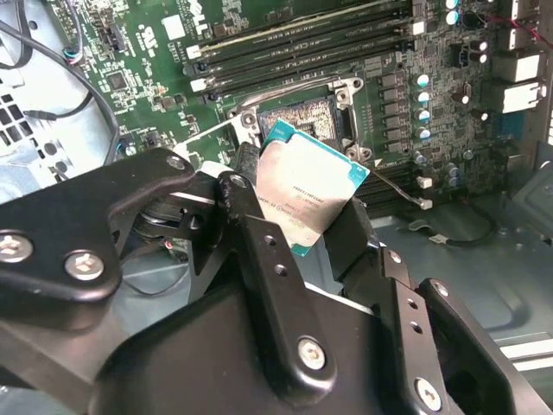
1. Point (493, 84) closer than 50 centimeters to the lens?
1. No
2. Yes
2
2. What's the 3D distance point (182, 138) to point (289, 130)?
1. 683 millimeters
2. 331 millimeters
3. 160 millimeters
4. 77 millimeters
3
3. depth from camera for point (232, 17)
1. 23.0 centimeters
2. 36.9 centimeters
1
